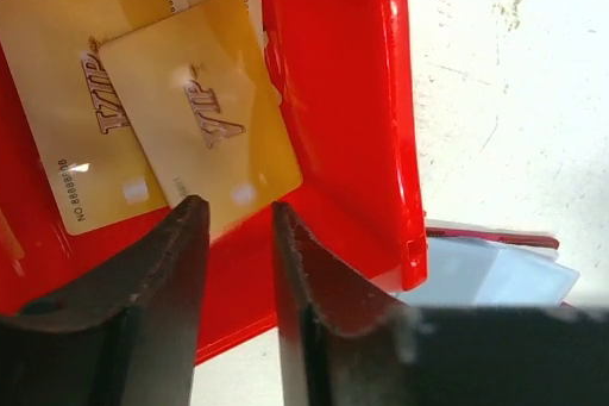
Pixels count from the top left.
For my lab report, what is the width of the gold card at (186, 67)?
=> My estimate is 54 millimeters.
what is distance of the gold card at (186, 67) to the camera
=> I'd estimate 182 millimeters.
